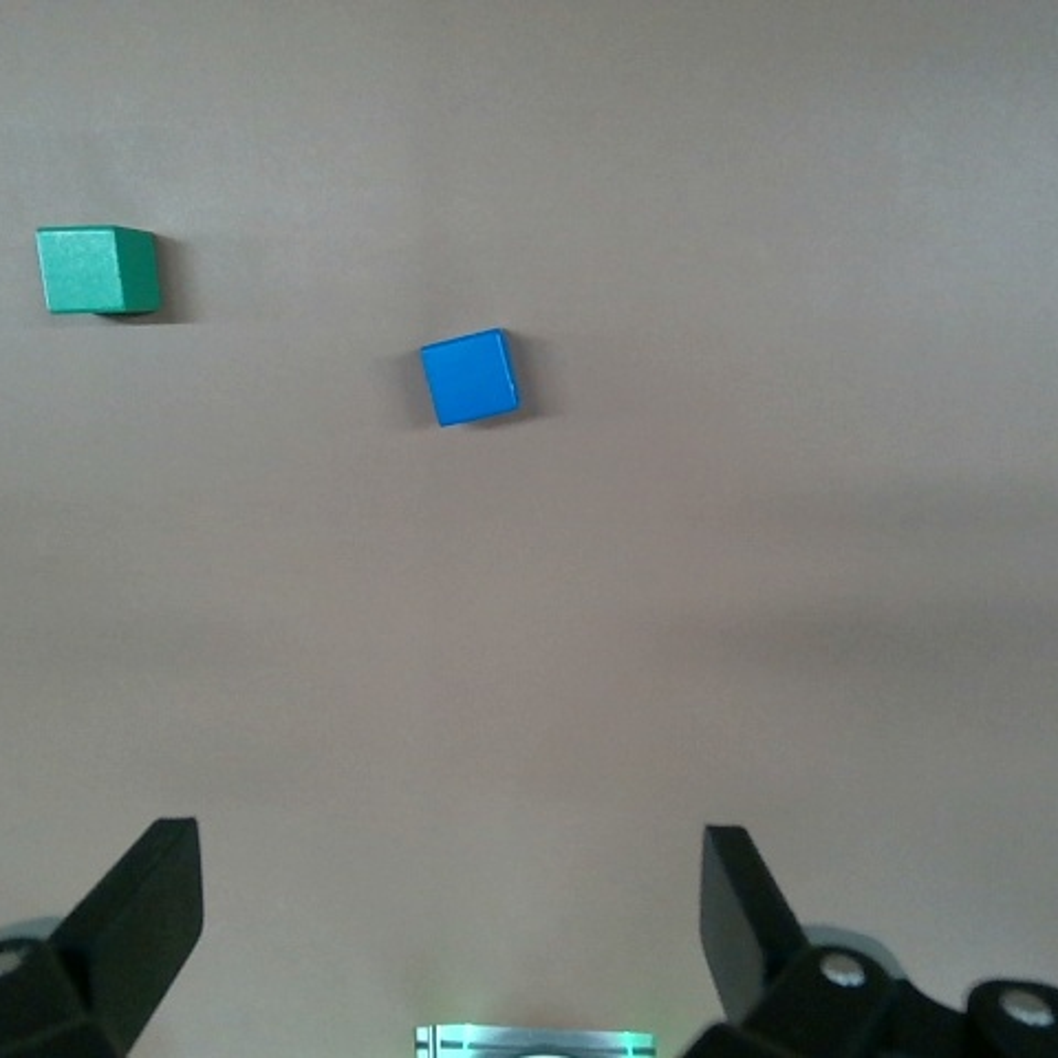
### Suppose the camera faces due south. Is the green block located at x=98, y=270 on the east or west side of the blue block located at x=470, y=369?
East

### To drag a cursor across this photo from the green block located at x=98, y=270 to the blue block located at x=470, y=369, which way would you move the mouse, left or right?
Right

